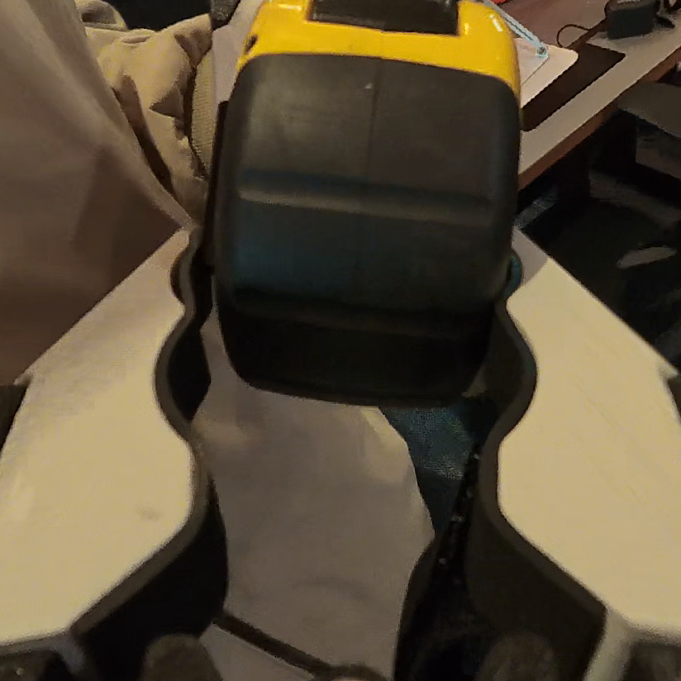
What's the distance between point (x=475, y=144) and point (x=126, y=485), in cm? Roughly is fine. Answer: 7 centimeters
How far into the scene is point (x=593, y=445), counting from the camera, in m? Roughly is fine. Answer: 0.08 meters
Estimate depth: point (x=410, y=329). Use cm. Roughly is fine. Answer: 11 centimeters
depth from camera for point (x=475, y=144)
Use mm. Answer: 99 millimeters
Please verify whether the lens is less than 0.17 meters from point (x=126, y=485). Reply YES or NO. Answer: YES
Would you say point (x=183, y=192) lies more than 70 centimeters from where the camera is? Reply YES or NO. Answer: NO
